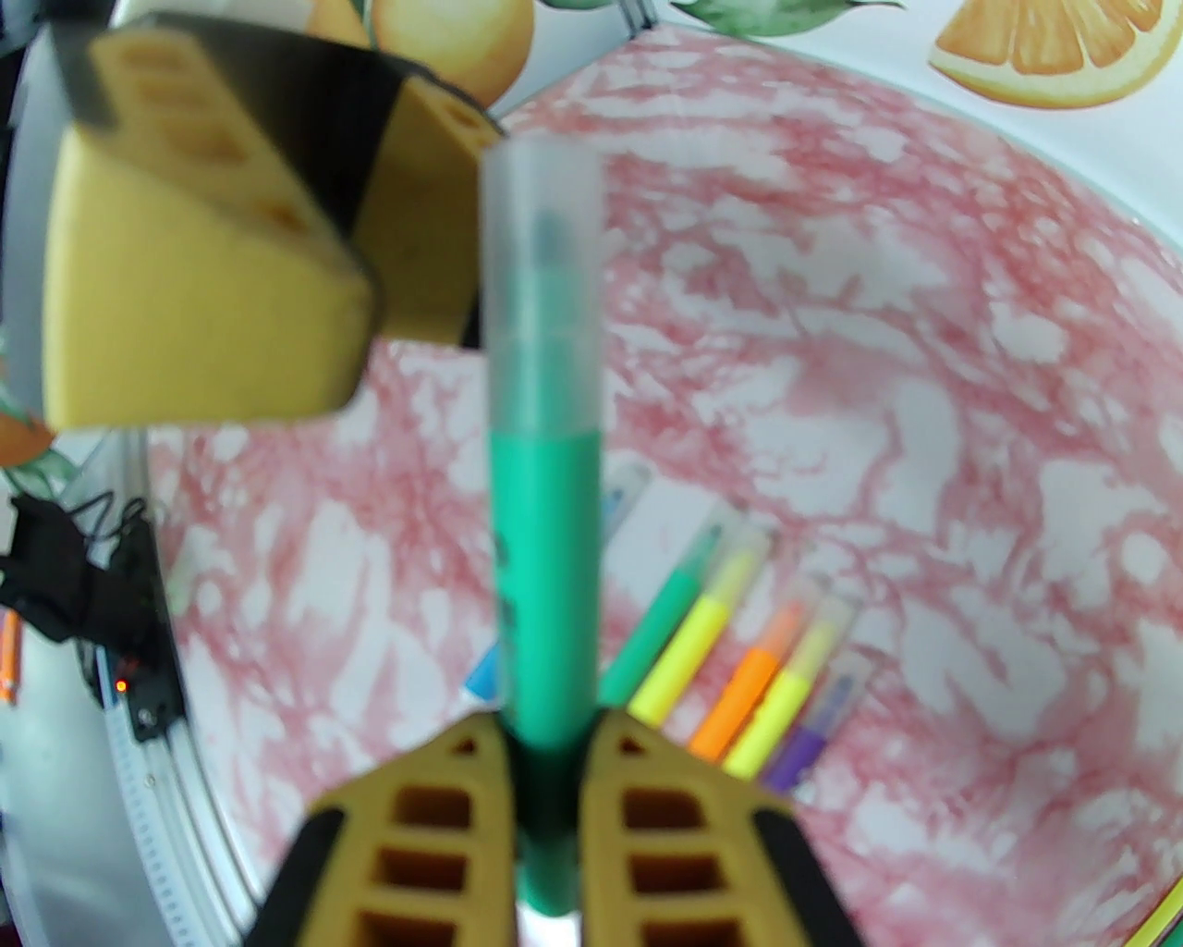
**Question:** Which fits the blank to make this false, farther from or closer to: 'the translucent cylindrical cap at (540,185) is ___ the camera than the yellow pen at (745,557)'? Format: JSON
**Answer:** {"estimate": "farther from"}

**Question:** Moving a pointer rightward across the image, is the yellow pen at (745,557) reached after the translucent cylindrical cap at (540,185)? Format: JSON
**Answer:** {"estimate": "yes"}

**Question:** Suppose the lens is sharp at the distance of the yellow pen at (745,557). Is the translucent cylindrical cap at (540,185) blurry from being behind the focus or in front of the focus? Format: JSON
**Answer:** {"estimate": "in front of the focus"}

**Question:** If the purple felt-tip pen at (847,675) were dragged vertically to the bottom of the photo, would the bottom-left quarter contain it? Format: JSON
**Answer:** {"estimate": "no"}

